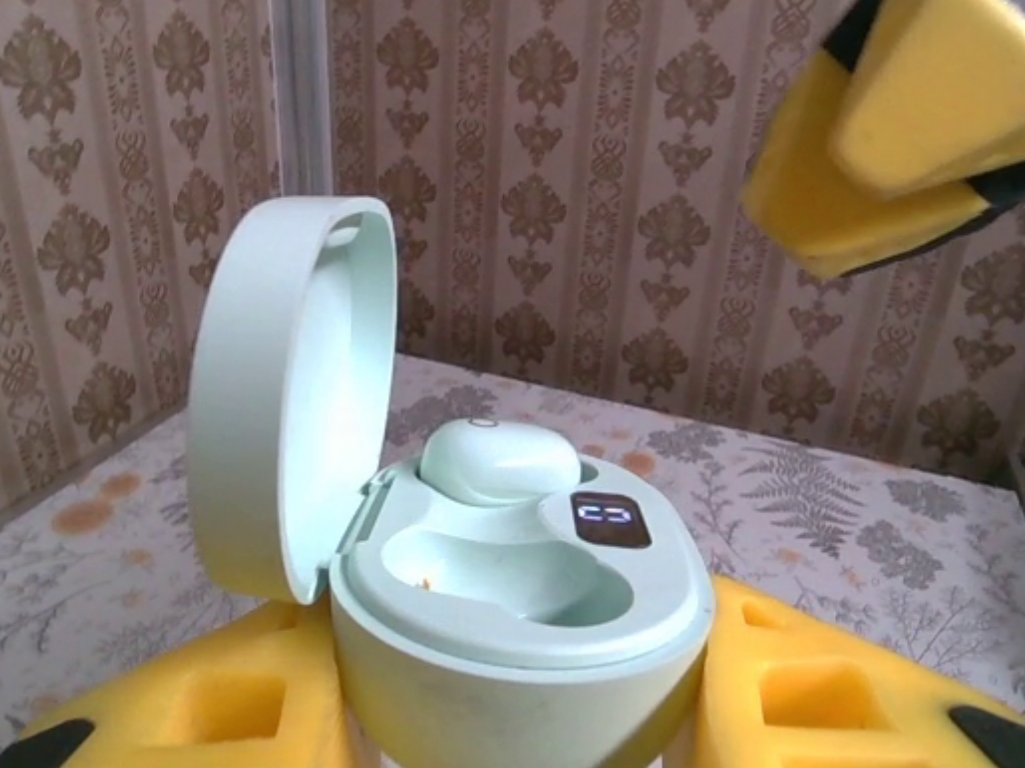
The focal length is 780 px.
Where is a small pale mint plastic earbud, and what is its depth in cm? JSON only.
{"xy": [481, 461], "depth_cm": 9.4}
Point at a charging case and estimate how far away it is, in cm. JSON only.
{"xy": [521, 645], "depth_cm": 6.3}
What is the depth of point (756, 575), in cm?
54.1
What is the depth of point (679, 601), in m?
0.070
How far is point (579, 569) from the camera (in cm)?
7.9
